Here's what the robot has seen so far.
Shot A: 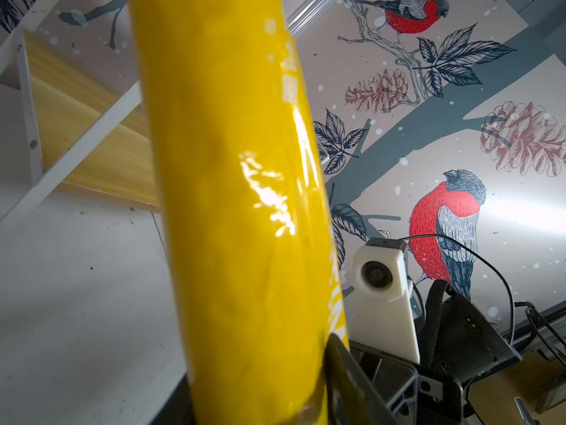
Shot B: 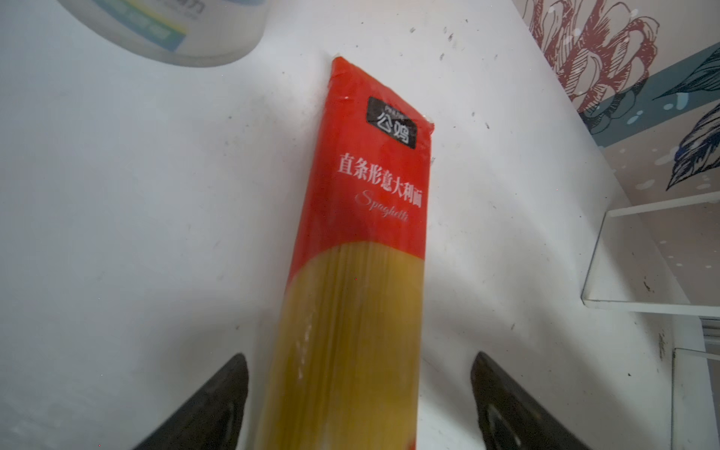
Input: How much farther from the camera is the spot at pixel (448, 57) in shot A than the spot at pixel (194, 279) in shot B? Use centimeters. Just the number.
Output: 52.8
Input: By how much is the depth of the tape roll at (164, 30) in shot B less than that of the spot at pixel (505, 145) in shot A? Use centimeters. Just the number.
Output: 51.6
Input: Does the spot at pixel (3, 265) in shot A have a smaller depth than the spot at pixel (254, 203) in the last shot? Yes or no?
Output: no
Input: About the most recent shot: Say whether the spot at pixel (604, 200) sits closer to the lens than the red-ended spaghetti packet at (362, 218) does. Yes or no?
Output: no
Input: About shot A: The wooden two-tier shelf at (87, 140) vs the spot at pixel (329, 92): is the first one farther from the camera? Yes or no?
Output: no
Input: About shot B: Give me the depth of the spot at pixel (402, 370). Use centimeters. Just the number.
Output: 13.7
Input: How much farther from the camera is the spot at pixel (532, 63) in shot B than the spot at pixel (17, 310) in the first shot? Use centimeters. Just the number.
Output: 14.4
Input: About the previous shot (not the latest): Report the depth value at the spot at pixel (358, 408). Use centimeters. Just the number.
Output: 6.3
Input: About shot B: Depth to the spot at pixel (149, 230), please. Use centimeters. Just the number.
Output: 11.1
